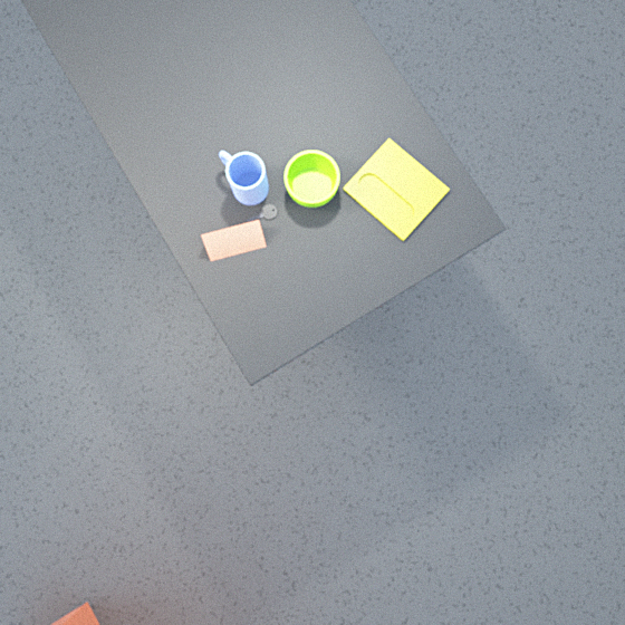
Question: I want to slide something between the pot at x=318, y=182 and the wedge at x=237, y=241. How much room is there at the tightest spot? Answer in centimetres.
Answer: 8 centimeters

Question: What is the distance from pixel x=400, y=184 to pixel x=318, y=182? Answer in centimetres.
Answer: 16 centimeters

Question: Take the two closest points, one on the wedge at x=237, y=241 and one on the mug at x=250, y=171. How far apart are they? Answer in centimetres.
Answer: 5 centimeters

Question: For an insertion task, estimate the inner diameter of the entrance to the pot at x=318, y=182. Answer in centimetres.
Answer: 9 centimeters

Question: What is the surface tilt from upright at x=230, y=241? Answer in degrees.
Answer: 39 degrees

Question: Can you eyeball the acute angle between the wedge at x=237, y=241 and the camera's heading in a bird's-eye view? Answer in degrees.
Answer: 78 degrees

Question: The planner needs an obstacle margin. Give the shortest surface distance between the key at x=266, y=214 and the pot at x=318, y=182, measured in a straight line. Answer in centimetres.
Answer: 4 centimeters

